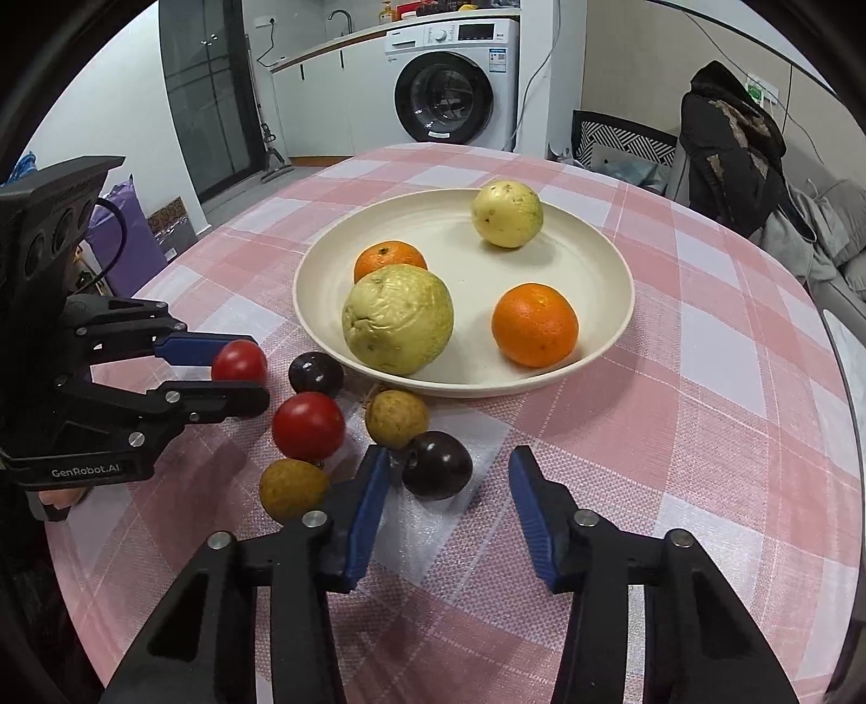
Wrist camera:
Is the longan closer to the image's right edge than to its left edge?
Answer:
no
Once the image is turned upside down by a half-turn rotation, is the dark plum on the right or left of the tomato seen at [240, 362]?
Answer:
left
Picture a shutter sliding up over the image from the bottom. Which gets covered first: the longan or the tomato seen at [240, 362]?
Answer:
the longan
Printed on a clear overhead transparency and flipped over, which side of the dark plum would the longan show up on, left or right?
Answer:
right
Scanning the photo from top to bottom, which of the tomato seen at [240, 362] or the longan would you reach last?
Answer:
the longan
